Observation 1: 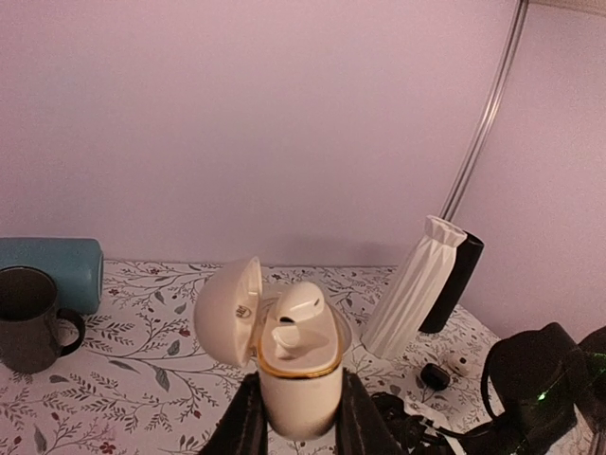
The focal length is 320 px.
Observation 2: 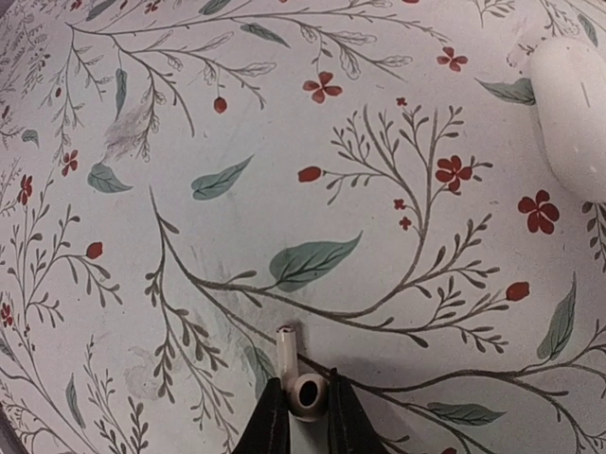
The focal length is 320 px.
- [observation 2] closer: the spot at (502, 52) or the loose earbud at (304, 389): loose earbud at (304, 389)
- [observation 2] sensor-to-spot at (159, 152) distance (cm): 12
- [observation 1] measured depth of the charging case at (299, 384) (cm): 7
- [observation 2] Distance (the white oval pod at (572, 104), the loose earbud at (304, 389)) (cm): 12
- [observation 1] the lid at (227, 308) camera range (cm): 8
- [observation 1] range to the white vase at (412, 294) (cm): 45
